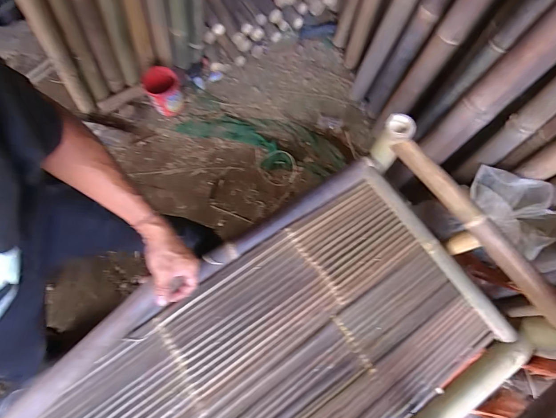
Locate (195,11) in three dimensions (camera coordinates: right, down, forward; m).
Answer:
(-0.333, -0.798, 1.274)

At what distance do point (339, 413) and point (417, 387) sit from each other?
0.665ft

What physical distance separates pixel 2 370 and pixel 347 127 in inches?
53.28

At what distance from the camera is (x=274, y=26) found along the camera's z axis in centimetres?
148.9

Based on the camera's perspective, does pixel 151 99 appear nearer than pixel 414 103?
No

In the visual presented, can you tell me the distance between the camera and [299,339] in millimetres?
807

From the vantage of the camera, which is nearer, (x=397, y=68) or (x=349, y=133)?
(x=397, y=68)

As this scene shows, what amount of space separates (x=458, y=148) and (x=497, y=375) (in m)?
0.663

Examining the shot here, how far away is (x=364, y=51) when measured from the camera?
4.476ft

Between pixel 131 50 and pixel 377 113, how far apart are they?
1.060m

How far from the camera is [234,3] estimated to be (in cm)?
146.7

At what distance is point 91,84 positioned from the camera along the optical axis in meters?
1.298

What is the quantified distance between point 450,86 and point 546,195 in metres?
0.407

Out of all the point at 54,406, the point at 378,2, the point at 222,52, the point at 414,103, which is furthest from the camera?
the point at 222,52

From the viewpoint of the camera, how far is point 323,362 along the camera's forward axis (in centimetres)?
78.8

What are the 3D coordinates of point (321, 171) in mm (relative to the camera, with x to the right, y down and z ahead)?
(182, -156, 1302)

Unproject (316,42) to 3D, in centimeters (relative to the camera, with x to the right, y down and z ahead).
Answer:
(19.2, -82.0, 154.6)

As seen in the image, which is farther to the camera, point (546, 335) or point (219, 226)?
point (219, 226)

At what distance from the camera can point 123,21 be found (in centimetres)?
118.7

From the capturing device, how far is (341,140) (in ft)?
4.431

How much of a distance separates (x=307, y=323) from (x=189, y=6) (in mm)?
1255

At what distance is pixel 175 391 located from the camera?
0.768 metres

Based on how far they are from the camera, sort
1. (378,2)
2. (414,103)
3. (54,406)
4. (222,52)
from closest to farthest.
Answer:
(54,406) → (414,103) → (378,2) → (222,52)
